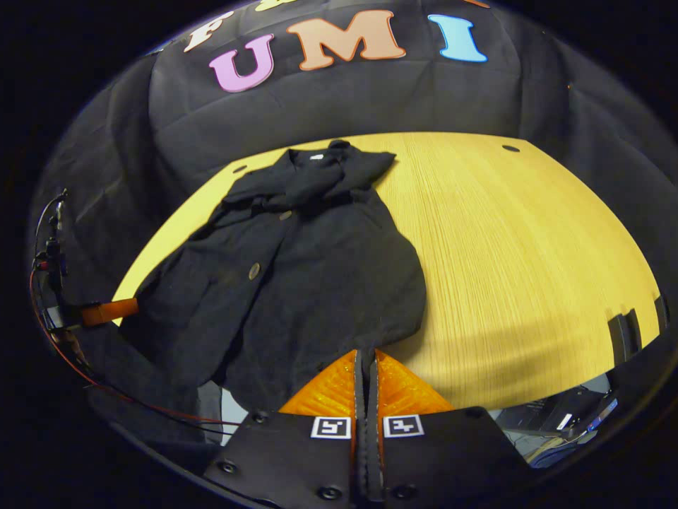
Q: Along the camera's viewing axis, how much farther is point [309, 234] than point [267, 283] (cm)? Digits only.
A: 4.8
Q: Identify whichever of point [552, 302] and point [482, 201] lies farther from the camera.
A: point [482, 201]
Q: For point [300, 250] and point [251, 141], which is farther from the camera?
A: point [251, 141]
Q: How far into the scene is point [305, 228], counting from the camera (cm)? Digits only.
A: 29.7
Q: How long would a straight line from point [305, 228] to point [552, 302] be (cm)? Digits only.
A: 30.2
